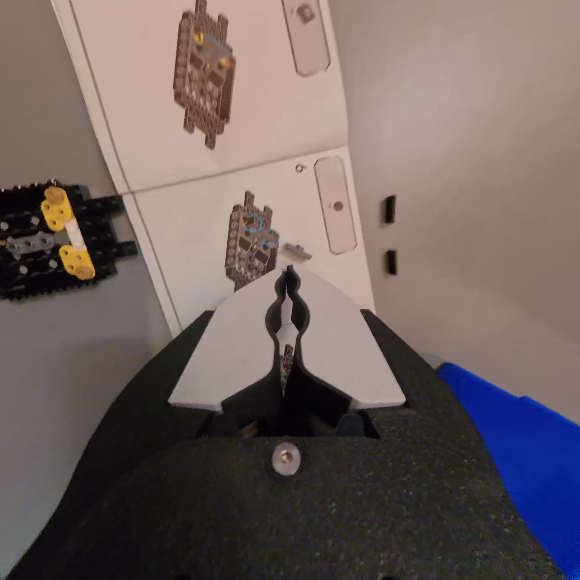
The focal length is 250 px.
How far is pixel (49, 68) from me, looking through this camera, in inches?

Looks like 4.8 in.

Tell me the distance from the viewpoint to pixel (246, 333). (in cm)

Maybe 8.5 cm.

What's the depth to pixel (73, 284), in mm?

About 135 mm.

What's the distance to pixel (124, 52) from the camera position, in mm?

About 121 mm from the camera.

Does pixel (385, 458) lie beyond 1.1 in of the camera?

yes

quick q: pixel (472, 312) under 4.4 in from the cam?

no

